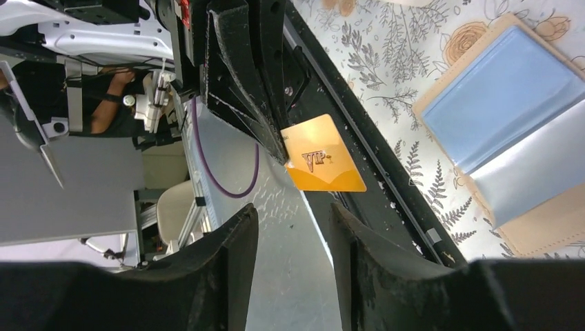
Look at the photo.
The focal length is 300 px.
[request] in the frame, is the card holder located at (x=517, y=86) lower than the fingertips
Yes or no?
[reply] No.
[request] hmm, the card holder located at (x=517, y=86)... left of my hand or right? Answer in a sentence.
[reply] The side of the gripper that the card holder located at (x=517, y=86) is on is the right.
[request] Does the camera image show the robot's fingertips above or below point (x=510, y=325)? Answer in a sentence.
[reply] The robot's fingertips appear above point (x=510, y=325) in the camera image.
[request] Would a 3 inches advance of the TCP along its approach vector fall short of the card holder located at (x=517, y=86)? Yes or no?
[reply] Yes
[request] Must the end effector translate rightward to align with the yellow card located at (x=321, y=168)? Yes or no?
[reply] Yes
